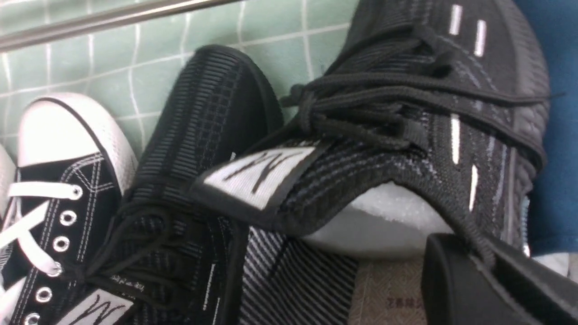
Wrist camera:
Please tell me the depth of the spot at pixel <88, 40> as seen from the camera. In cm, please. Roughly 35.9 cm.
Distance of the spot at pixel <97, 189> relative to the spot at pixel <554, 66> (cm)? Looks like 29.3 cm.
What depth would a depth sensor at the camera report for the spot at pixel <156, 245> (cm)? It's roughly 23.4 cm from the lens.
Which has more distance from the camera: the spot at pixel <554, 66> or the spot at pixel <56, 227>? The spot at pixel <56, 227>.
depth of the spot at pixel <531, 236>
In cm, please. Approximately 16.9 cm.
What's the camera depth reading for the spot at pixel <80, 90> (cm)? The camera is 35.8 cm from the spot at pixel <80, 90>.
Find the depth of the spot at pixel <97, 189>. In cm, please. The spot at pixel <97, 189> sits about 29.8 cm away.
